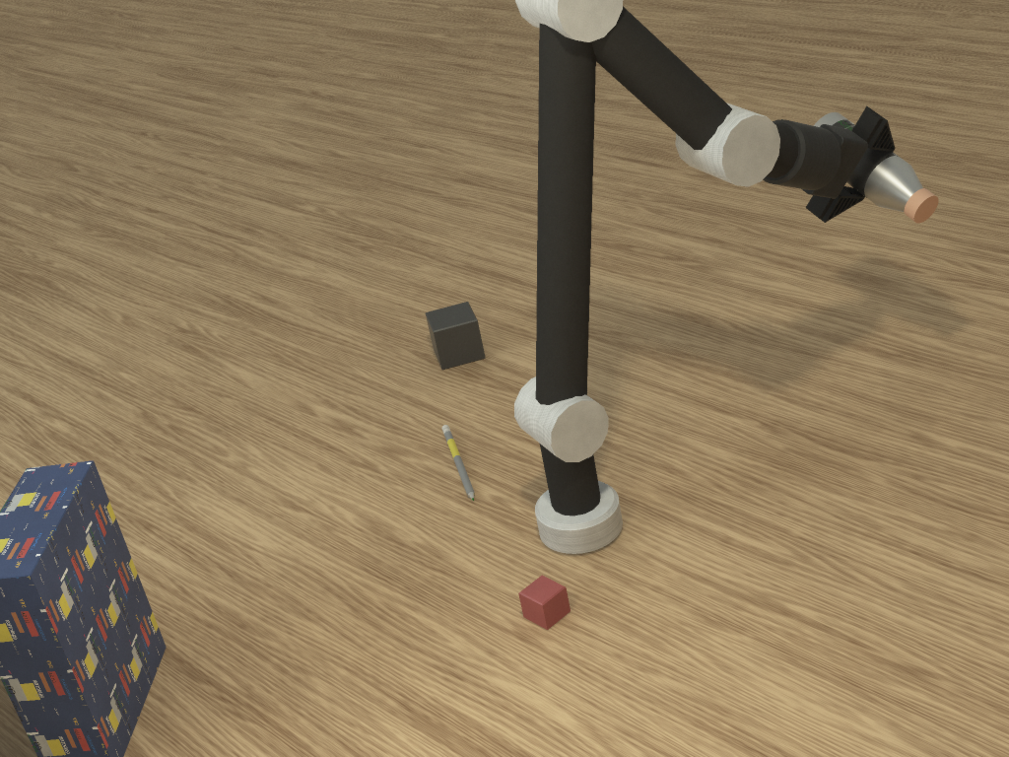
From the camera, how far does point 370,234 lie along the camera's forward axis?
201.2 centimetres

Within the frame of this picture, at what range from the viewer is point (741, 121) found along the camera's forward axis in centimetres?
113.5

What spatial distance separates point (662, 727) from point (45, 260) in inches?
55.75

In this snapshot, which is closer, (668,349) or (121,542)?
(121,542)

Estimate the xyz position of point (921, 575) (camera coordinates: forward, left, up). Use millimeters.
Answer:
(1185, -355, -167)

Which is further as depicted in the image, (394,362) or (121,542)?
(394,362)

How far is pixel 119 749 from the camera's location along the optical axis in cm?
115.7

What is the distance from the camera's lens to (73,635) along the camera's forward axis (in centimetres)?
110.0

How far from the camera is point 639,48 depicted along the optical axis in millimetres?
1106

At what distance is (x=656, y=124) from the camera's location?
218.6 cm

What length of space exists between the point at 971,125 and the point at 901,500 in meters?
0.890

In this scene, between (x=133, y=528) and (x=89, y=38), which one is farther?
(x=89, y=38)

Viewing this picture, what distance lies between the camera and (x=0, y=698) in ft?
4.125

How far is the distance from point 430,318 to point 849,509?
57.0 cm

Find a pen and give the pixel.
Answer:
(458, 461)

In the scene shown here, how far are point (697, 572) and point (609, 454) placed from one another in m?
0.215

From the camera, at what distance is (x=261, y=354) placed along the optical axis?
5.733 feet

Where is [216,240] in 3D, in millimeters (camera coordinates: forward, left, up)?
(2094, 433, 208)
